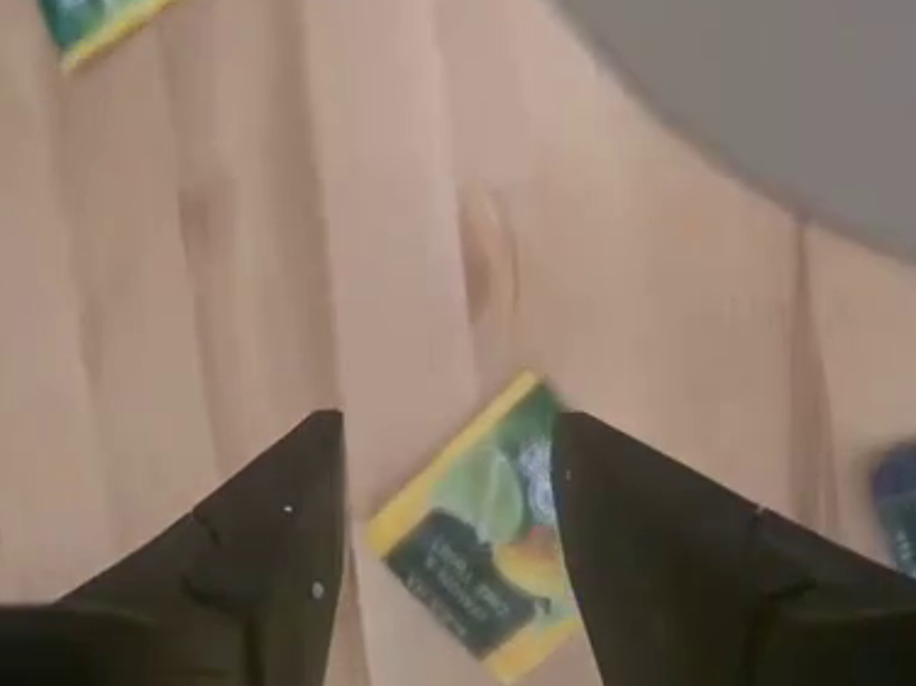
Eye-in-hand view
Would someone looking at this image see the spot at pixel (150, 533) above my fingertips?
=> no
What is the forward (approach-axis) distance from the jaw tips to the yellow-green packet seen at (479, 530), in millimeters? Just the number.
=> 104
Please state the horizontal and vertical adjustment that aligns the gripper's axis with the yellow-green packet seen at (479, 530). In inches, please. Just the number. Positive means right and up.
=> [0.7, -3.5]
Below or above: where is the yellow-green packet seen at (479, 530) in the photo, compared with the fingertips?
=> below
